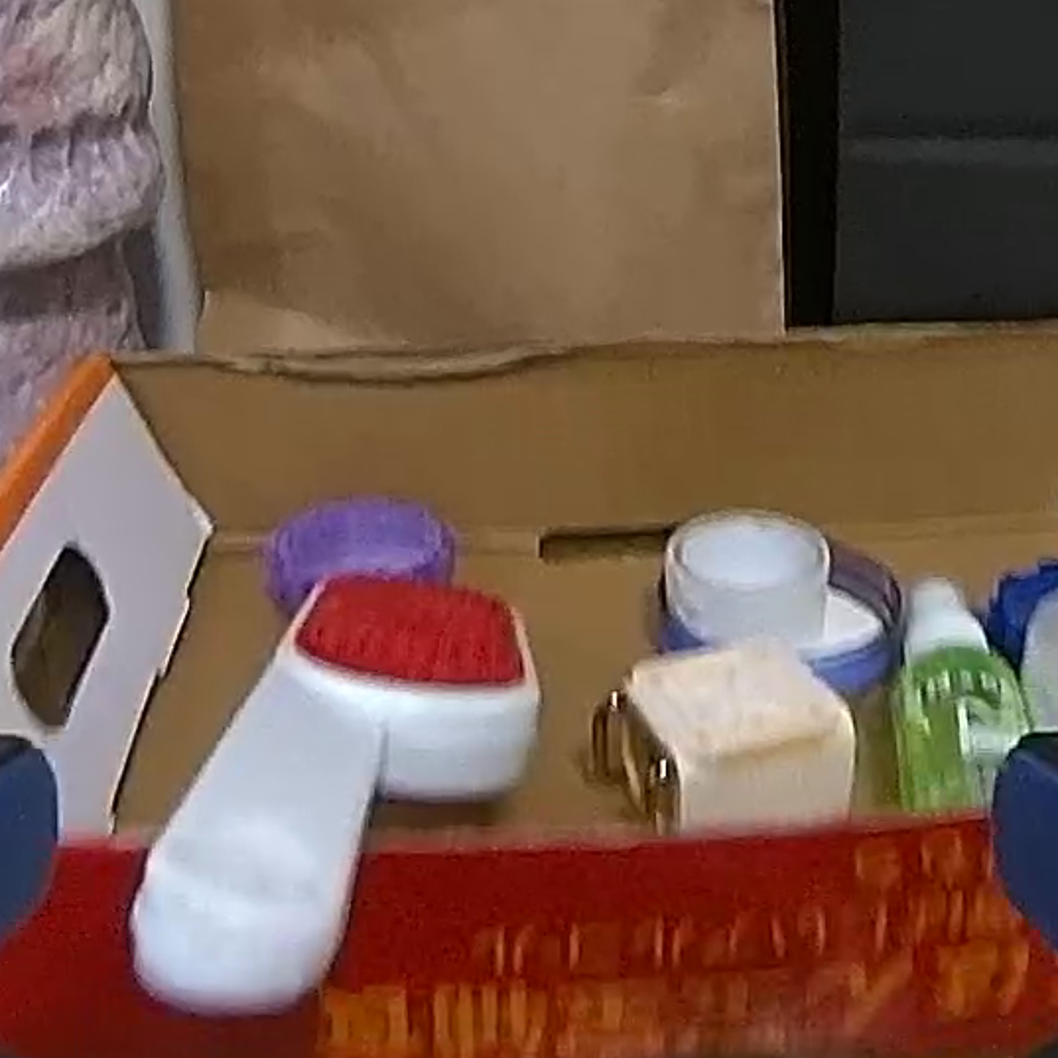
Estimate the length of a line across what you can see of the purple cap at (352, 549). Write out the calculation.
Actual span ~ 5.5 cm
Endpoints: (265, 568), (450, 528)
Span in pixels = sqrt((450 - 265)**2 + (568 - 528)**2) = 189 px
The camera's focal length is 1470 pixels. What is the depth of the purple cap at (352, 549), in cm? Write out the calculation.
Distance = focal length * actual span / span in pixels = 1470 * 5.5 / 189 = 42.8 cm
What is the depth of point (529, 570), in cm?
44.5
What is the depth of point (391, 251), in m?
0.485
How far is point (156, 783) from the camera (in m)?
0.347
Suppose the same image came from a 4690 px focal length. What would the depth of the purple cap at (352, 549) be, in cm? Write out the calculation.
Distance = focal length * actual span / span in pixels = 4690 * 5.5 / 189 = 136.5 cm
